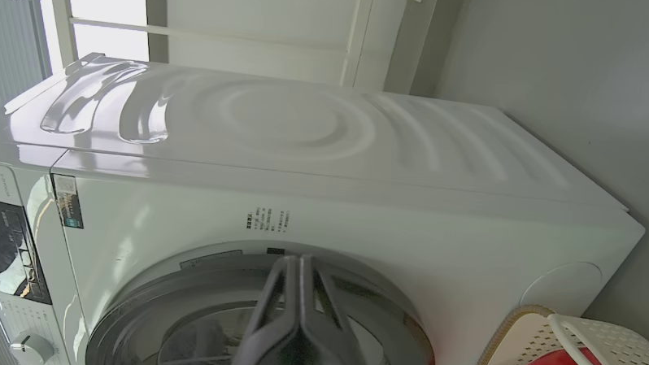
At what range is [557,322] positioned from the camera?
0.452m

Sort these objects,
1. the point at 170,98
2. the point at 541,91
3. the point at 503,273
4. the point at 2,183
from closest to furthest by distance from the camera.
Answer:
the point at 2,183 < the point at 503,273 < the point at 170,98 < the point at 541,91

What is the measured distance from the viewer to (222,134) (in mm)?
515

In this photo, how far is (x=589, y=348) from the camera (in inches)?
16.68

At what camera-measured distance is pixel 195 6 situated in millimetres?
1156

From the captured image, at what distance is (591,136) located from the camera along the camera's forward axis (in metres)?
0.633

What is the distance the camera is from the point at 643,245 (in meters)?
0.527

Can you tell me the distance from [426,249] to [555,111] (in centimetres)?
41.1

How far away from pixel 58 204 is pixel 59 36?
934 mm

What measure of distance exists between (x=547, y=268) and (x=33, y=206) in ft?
1.978

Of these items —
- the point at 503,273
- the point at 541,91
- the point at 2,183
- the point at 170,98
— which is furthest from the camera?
the point at 541,91

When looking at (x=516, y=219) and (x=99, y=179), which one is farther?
(x=516, y=219)

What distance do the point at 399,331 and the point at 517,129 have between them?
0.428 meters

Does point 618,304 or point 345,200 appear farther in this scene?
point 618,304

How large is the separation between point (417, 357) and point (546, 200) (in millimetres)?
248

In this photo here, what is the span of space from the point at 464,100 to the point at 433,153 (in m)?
0.520

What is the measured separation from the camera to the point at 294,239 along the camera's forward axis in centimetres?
45.3

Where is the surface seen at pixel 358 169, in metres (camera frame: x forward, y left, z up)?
(0.494, -0.039, 0.015)

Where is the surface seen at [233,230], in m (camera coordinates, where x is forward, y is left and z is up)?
(0.439, 0.103, -0.054)

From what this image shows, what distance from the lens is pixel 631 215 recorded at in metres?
0.547

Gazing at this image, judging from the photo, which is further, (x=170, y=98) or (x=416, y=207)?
(x=170, y=98)

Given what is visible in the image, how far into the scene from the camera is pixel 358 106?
0.698m

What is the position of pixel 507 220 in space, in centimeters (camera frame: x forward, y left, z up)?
(46.6, -20.2, -4.3)
